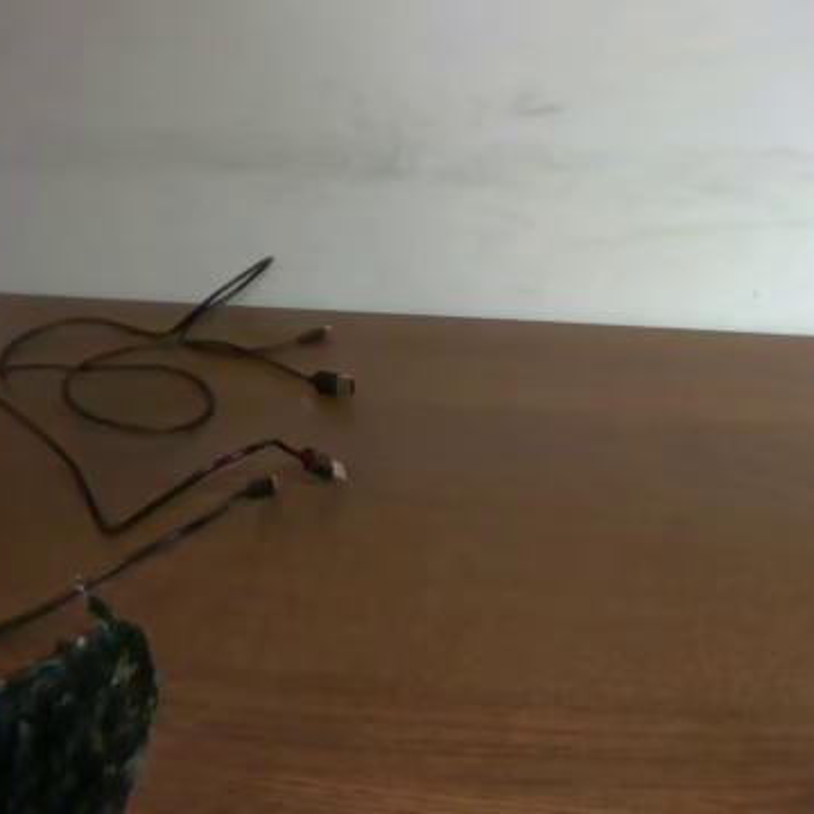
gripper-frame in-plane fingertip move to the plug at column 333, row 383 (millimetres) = left by 129, down by 136
